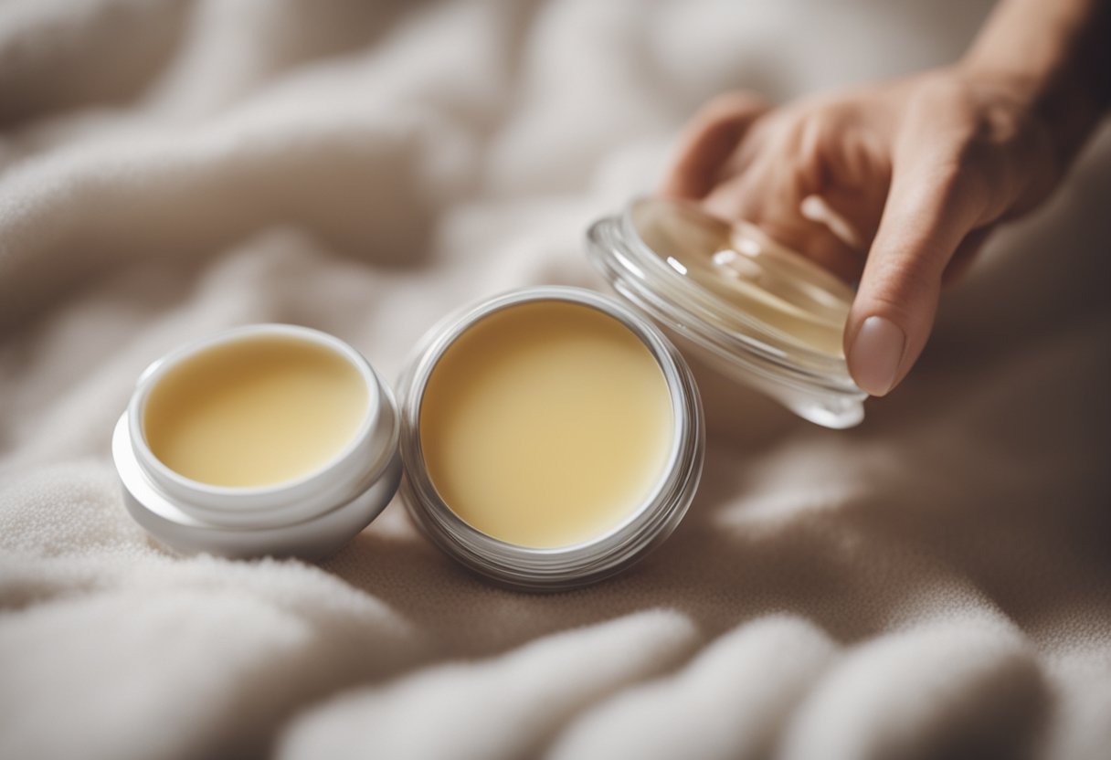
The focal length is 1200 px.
1. Distance from camera: which is greater, the white plastic jar at (268, 504) or the point at (969, 412)? Format: JSON
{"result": "point at (969, 412)"}
2. From the camera, how far is the point at (77, 377), in millimetres? Format: JSON
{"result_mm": 337}
3. If you measured from the camera, would the clear glass lid at (735, 302) or the point at (1093, 172) be closer? Format: JSON
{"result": "clear glass lid at (735, 302)"}
